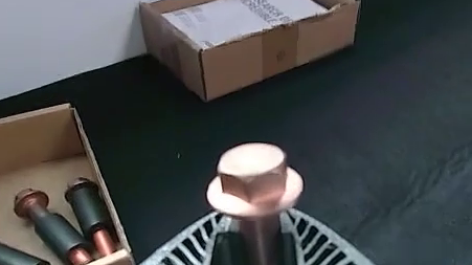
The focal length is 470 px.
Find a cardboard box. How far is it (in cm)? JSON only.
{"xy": [215, 71], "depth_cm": 43.3}
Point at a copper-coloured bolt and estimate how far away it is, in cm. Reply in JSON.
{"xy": [63, 239], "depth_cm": 29.2}
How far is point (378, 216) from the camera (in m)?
0.359
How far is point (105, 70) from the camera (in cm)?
46.5
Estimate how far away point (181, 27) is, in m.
0.475
